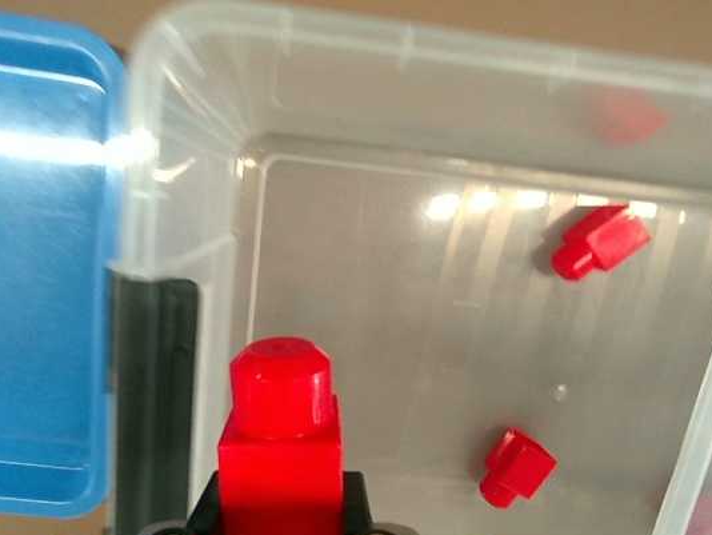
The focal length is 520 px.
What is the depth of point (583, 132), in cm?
26.7
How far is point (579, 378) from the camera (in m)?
0.406
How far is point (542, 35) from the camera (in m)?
0.346
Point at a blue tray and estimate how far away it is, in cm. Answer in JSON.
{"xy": [4, 112], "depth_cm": 33.8}
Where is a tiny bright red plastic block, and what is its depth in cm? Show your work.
Pixel: (520, 466)
Edges: (490, 503), (535, 442)
Size in pixels = √((535 − 490)² + (503 − 442)²) = 76 px
True size ≈ 5.9 cm
Depth = focal length × true size / size in pixels = 520 × 5.9 / 76 = 40.4 cm
